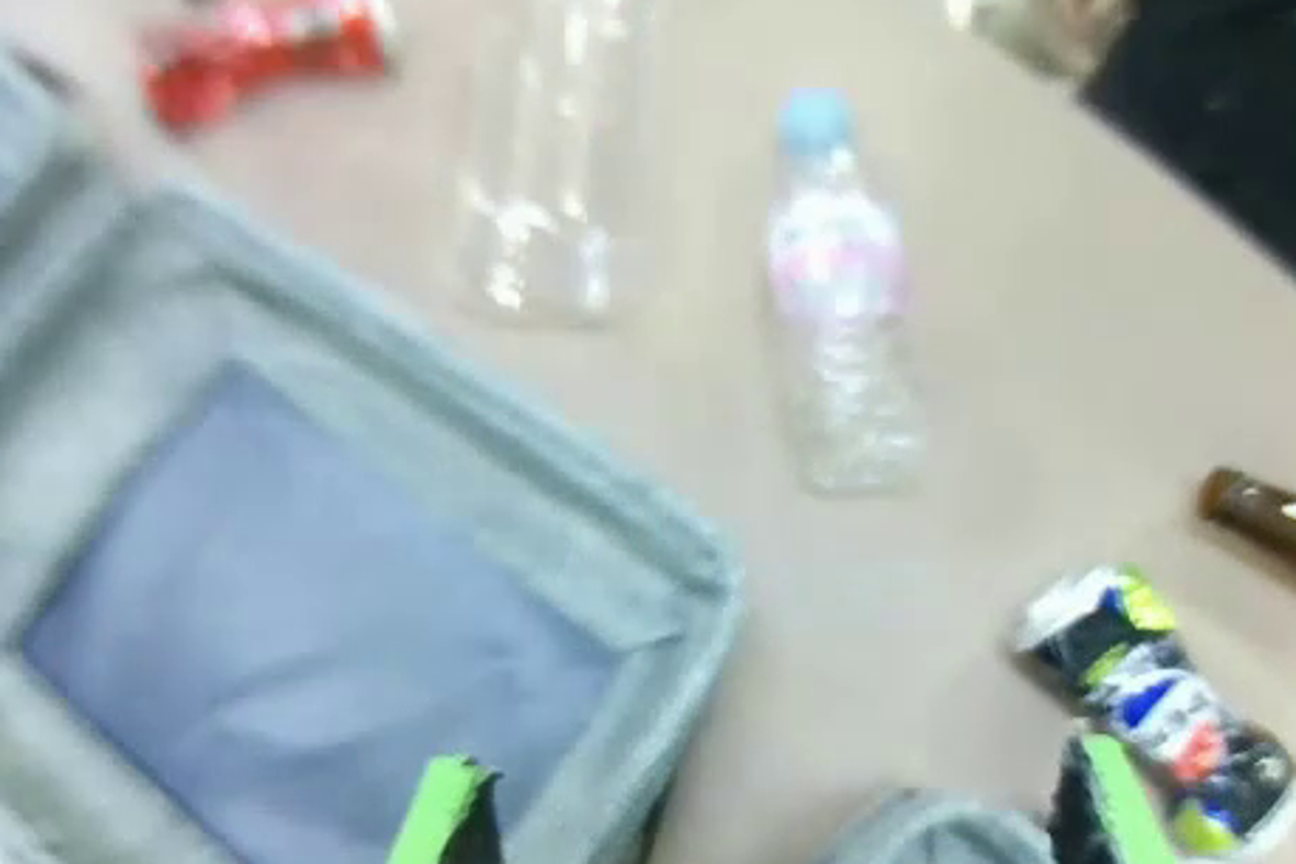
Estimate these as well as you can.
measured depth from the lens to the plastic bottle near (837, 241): 40cm
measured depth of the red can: 40cm
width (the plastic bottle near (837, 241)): 6cm
